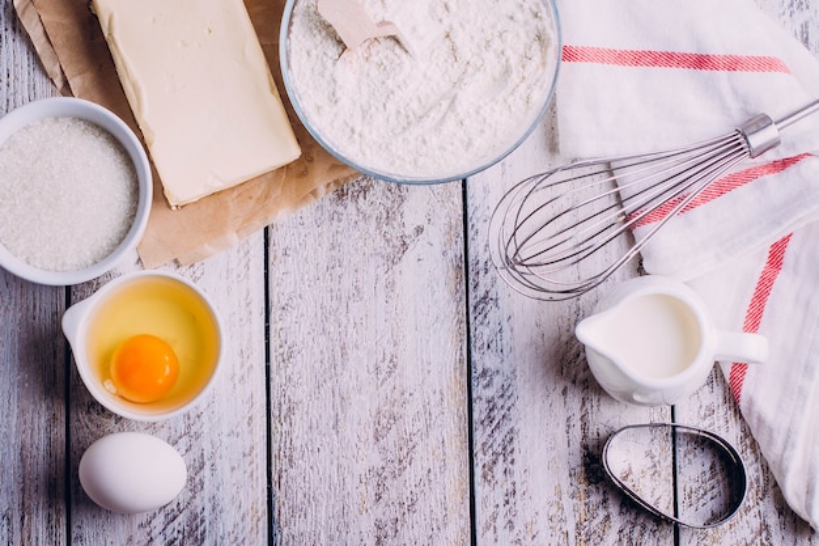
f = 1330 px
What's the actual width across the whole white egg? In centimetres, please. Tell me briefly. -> Around 4.0 cm across.
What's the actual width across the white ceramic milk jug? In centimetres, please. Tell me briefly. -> Around 6.6 cm across.
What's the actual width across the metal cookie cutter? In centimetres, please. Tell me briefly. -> Around 5.3 cm across.
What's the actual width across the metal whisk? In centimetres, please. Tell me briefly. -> Around 5.8 cm across.
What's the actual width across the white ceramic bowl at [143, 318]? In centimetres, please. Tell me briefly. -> Around 7.8 cm across.
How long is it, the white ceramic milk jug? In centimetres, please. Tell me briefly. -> Approximately 9.8 cm.
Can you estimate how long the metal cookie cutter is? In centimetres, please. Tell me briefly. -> Estimated 8.3 cm.
